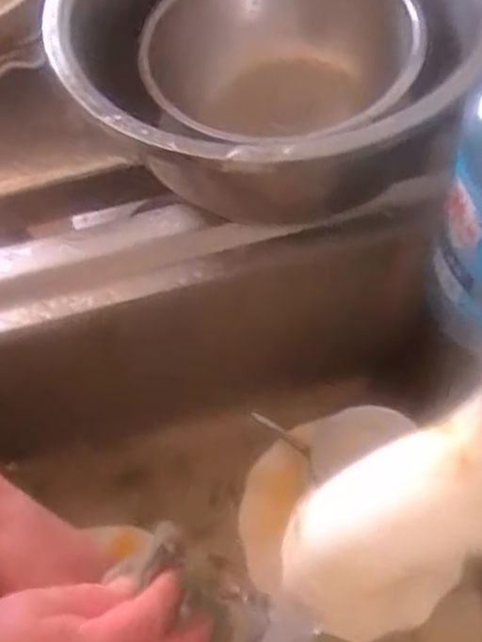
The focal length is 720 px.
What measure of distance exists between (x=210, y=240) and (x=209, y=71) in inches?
7.01

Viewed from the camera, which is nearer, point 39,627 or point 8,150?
point 39,627

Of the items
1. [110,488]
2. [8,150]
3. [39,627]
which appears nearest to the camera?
[39,627]

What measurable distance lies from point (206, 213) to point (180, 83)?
6.39 inches

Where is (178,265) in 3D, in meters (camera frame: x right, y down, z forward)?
(-0.050, -0.044, 0.579)

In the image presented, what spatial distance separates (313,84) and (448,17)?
12.6cm

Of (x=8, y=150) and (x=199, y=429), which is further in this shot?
(x=199, y=429)

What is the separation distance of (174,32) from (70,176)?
16.5 cm

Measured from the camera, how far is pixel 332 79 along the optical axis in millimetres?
633

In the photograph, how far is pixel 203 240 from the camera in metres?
0.586

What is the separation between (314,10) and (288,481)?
0.427 m

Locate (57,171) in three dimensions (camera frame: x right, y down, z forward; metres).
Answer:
(-0.159, -0.130, 0.630)

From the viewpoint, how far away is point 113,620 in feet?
1.167

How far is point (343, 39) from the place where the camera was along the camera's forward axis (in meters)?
0.615

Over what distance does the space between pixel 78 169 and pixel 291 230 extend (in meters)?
0.197

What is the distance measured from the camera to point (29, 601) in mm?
351

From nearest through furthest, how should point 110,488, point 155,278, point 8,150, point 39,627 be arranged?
point 39,627 → point 155,278 → point 8,150 → point 110,488

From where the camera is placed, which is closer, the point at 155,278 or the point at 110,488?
the point at 155,278

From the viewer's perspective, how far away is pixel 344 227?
0.584 meters

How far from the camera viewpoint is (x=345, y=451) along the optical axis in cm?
67.4

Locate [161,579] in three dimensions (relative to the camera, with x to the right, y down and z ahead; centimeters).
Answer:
(-4.4, 14.5, 39.8)

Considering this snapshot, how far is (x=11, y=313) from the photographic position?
572mm

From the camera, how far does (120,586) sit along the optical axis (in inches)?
15.29
